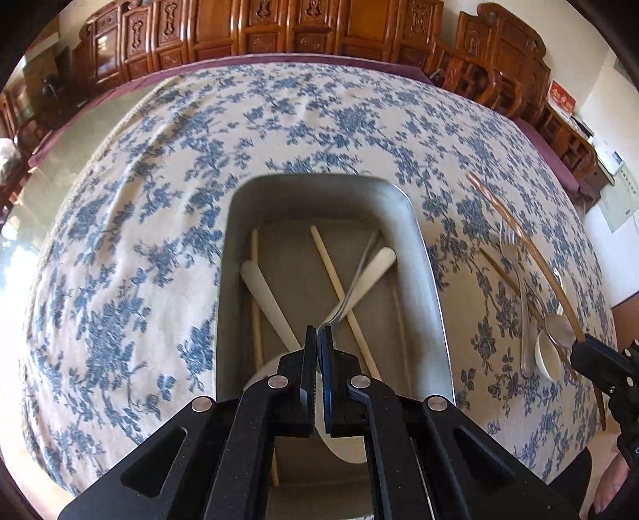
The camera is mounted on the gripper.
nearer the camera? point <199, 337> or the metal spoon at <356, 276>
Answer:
Point <199, 337>.
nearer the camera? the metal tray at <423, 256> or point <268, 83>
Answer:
The metal tray at <423, 256>.
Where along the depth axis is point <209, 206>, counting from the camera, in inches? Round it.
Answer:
8 in.
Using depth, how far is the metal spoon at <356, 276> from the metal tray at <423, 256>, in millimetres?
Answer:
57 mm.
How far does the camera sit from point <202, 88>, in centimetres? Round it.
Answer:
33 cm.
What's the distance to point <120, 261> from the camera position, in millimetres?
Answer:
174 mm.
